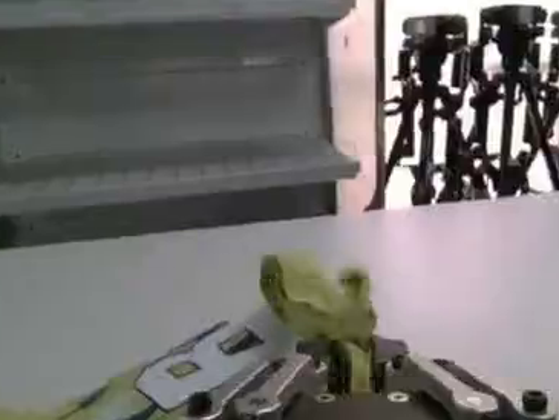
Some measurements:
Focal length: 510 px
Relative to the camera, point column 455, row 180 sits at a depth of 127.7 centimeters.
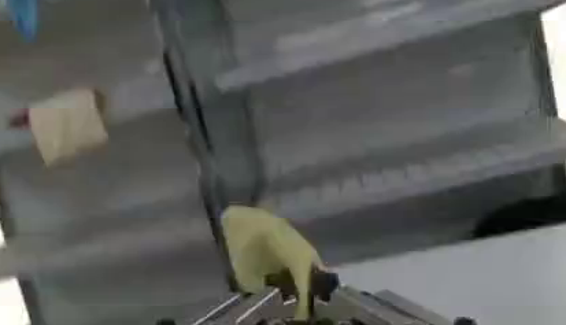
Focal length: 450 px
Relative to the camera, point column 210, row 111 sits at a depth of 108.6 centimeters.
